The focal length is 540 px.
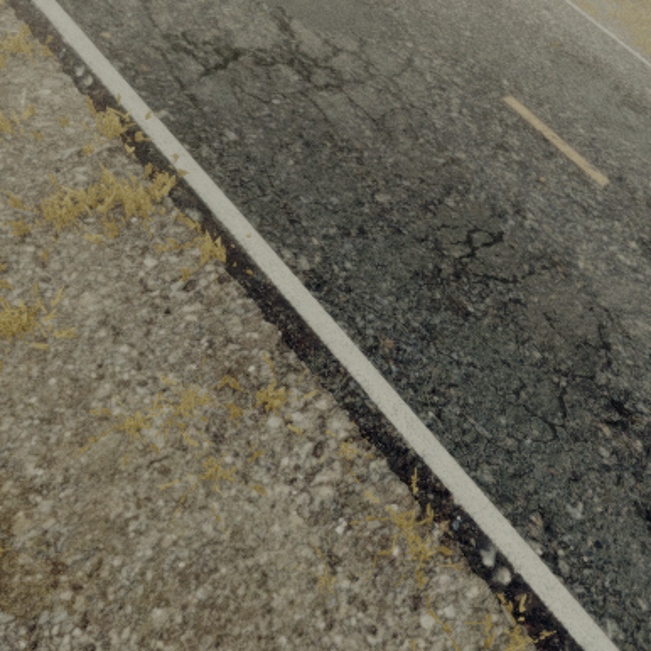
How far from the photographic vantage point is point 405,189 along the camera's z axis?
4.71 m

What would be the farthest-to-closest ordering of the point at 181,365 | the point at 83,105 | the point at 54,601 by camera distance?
the point at 83,105
the point at 181,365
the point at 54,601

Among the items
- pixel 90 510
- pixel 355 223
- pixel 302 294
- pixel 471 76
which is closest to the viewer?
pixel 90 510

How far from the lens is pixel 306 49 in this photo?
18.1 ft

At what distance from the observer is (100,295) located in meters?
3.86

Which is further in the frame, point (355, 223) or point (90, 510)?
point (355, 223)

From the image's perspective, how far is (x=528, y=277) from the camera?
4415mm

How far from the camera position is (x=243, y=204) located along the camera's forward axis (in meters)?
4.32

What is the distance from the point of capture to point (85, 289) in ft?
12.7

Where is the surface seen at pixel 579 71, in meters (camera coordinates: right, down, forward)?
(3.36, -3.36, 6.65)

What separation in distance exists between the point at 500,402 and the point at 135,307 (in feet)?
8.55

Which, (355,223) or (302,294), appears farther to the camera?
(355,223)

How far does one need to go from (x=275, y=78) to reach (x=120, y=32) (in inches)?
55.4

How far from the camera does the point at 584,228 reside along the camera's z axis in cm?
489

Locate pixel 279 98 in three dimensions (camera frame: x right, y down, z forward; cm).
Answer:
(-40, -210, 503)

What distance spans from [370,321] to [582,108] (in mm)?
4379

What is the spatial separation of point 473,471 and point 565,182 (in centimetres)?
333

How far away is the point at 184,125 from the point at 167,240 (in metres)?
1.14

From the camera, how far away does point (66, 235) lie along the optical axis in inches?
160

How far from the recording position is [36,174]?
430 centimetres

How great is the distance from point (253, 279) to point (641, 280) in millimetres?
3500

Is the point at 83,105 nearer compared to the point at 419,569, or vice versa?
the point at 419,569

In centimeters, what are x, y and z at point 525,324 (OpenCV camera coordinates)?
(161, -1, 415)
